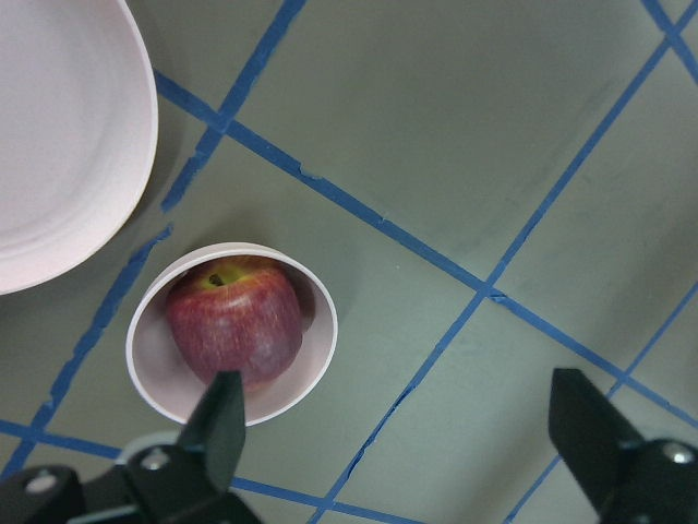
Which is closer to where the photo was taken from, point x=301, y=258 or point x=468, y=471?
Point x=301, y=258
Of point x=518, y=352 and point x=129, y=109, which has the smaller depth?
Point x=129, y=109
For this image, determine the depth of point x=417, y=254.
Approximately 0.38 m
